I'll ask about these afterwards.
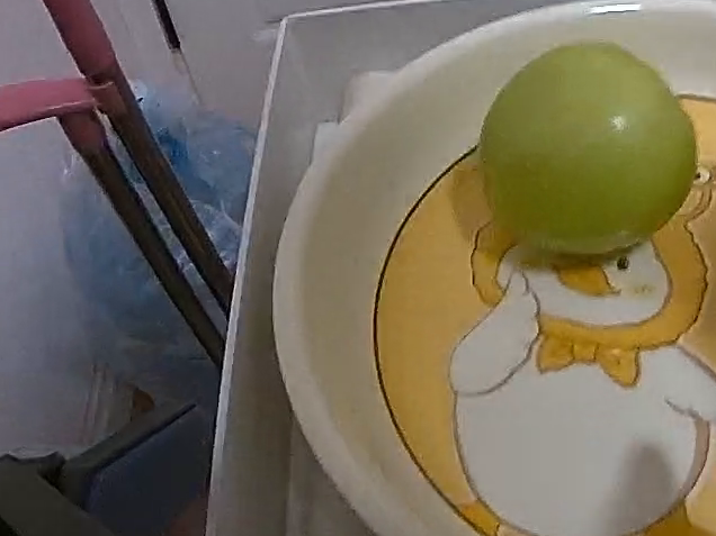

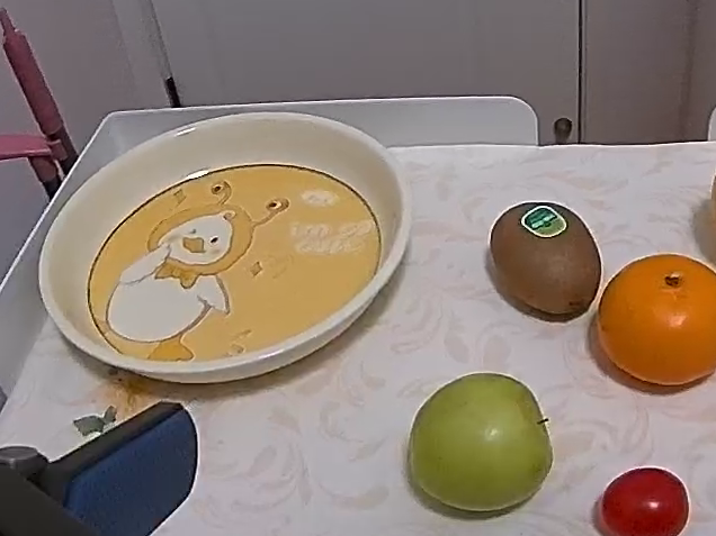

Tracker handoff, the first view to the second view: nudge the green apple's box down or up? Down.
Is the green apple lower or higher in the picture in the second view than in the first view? Lower.
